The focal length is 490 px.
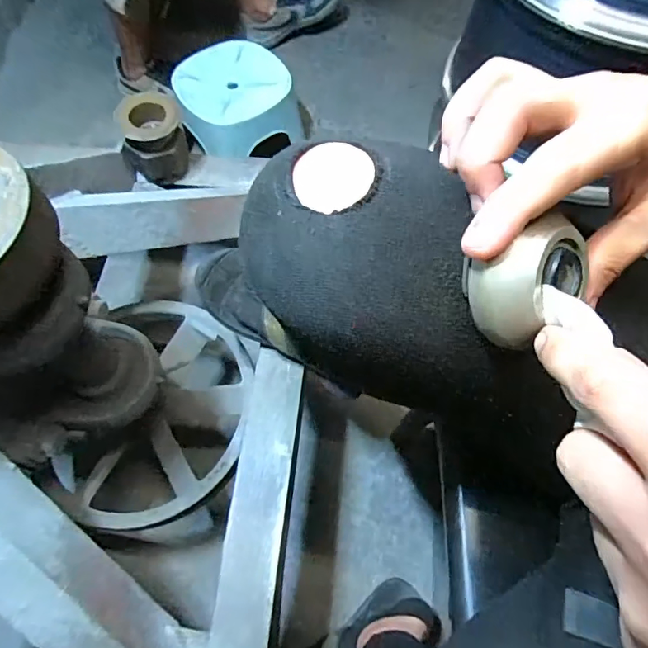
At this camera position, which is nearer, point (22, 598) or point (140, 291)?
point (22, 598)

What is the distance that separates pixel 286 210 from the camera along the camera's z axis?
0.212 meters

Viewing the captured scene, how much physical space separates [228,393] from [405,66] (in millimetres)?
928

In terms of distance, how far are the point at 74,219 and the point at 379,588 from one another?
0.663 metres

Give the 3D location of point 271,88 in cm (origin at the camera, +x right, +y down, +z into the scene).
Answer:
(-10.3, -46.2, 95.1)

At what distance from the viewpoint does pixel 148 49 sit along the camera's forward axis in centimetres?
106.1

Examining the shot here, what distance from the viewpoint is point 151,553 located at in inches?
31.47

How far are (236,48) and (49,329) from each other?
0.819 meters

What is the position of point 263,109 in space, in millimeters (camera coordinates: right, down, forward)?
(-115, -414, 937)

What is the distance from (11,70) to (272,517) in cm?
118.0

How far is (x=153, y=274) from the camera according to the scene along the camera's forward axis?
0.988m

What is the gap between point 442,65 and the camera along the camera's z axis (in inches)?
46.06

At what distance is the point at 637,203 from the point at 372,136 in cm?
91.8

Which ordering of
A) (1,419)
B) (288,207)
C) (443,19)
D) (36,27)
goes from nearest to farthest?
(288,207), (1,419), (36,27), (443,19)

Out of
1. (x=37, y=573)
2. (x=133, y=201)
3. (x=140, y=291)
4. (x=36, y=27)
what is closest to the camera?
(x=37, y=573)

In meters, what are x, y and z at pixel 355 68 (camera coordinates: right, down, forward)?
(0.076, -0.615, 1.158)

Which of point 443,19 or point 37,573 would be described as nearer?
point 37,573

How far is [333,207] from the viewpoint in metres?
0.205

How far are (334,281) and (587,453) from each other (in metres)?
0.112

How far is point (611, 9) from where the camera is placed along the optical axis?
546 mm

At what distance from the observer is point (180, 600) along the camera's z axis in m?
0.780

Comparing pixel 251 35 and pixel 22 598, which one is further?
pixel 251 35

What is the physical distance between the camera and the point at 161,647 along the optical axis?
0.492 m
